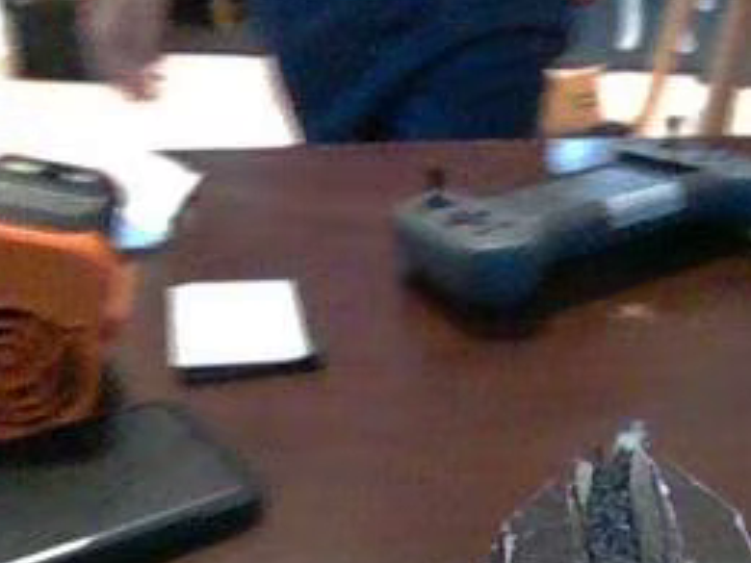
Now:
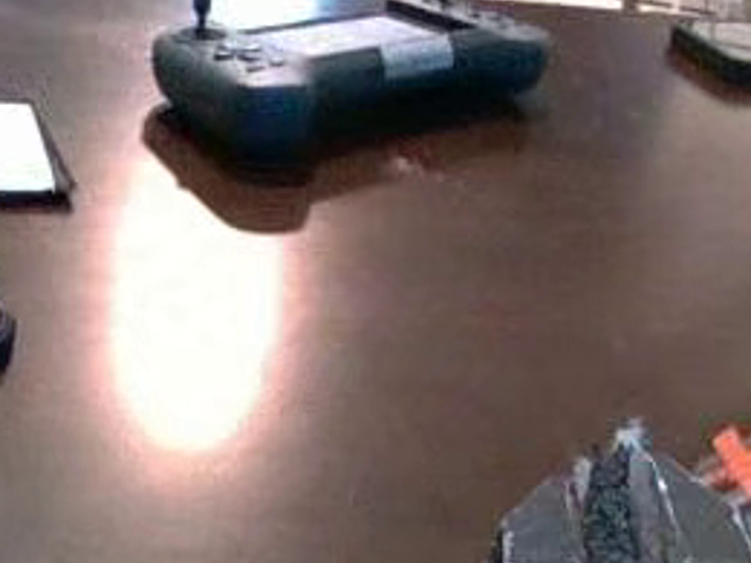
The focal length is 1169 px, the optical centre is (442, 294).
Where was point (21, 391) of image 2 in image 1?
[271, 545]
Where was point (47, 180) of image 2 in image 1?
[301, 349]
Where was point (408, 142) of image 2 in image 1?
[642, 287]
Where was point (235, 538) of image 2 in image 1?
out of view
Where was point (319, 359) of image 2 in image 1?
hidden
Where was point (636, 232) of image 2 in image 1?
out of view
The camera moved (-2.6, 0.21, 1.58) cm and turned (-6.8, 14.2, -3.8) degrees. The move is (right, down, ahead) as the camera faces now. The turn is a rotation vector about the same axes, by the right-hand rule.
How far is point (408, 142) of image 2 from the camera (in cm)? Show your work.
Match in image 1: (642, 287)
Lens distortion: small
Without the rotation = (642, 287) rotated by (6.8, -14.2, 3.8) degrees = (355, 151)
Shift in x = 355 - 408 = -53 px
Pixels from centre = 355 - 442 = -87 px
Depth = (focal length × move right - pixels from centre × move ahead) / shift = (1169 × (-2.6) - (-87) × 1.58) / (-53) = (-3039.4 - (-137.46)) / (-53) = -2901.94 / (-53) = 54.8 cm
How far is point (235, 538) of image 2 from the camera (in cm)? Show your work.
Match in image 1: out of view, so can't triangulate
Depth ≈ 29.5 cm
